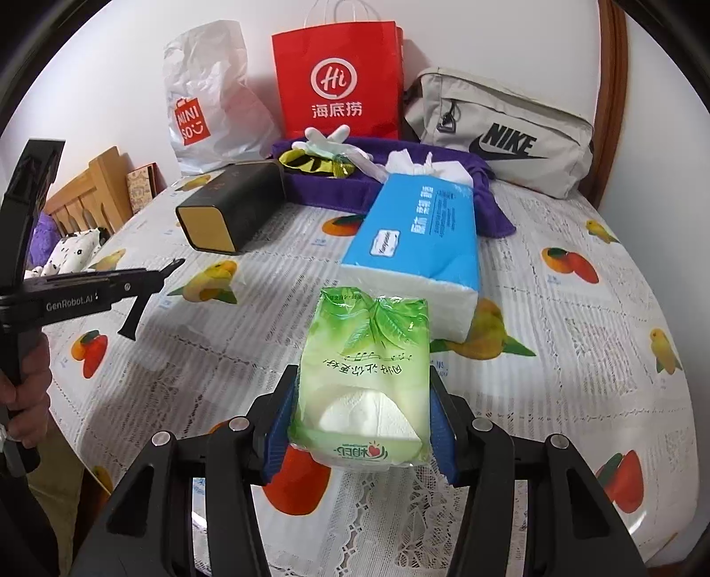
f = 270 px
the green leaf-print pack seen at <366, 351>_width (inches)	2.0
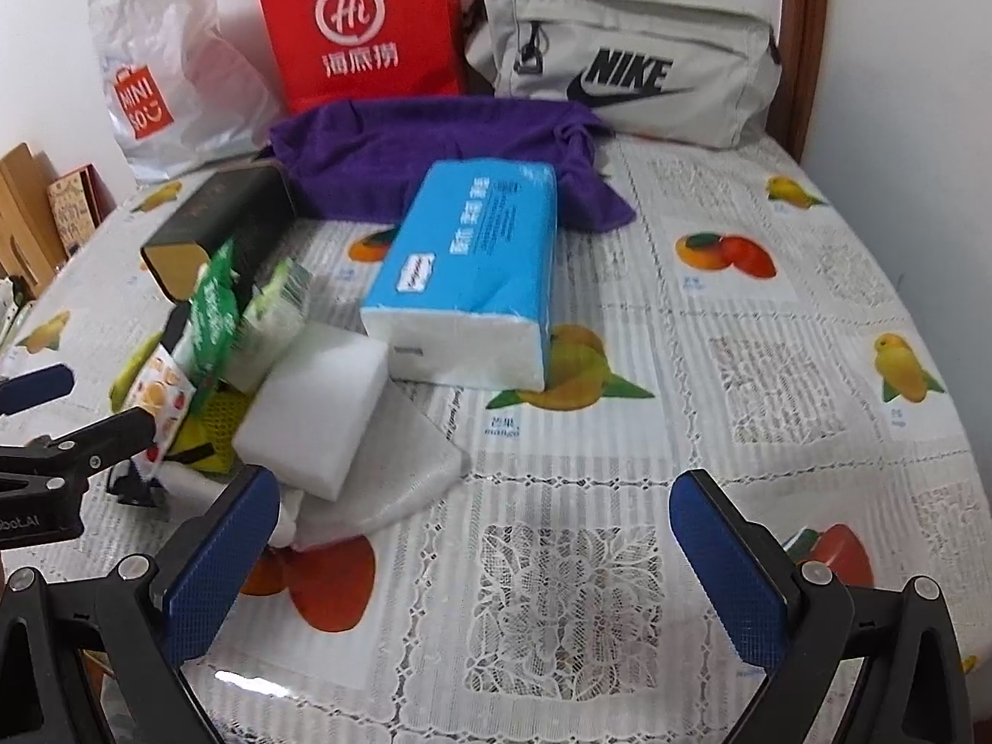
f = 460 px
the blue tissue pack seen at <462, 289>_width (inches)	3.4
